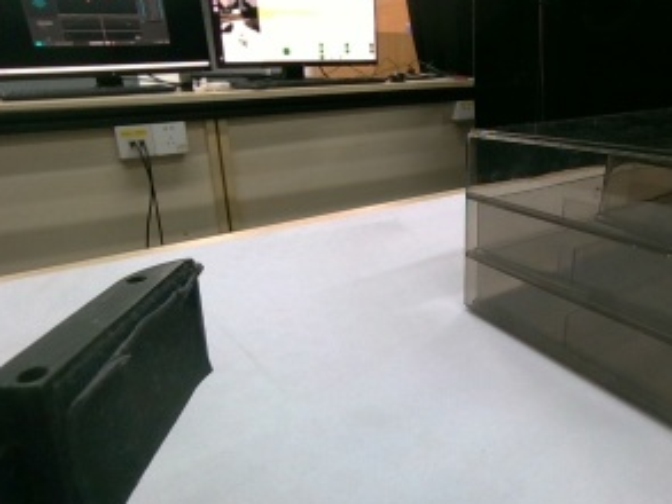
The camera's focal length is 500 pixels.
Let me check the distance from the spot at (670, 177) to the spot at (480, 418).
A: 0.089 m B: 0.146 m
B
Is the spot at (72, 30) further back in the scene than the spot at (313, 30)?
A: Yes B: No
B
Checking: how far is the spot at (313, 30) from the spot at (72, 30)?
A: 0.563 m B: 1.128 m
A
